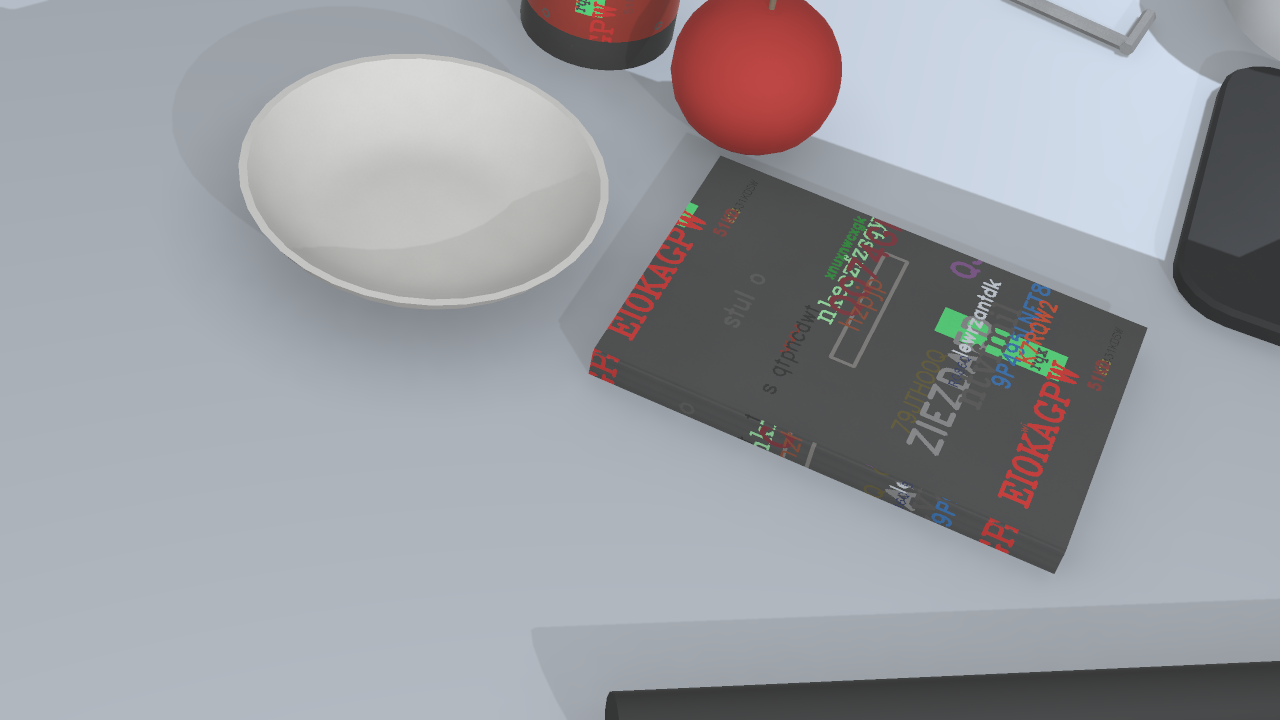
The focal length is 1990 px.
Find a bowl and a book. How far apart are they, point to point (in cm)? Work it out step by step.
Bowl: at (423, 180), depth: about 76.5 cm
Book: at (876, 360), depth: about 72.4 cm
Offset in the image plane: about 18.3 cm
Depth offset = 76.5 - 72.4 = 4.1 cm
Total distance = sqrt(offset in the image plane^2 + depth offset^2) = sqrt(18.3^2 + 4.1^2) = 18.8 cm
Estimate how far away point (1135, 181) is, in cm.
83.4
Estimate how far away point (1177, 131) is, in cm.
86.1
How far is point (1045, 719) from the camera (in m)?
0.616
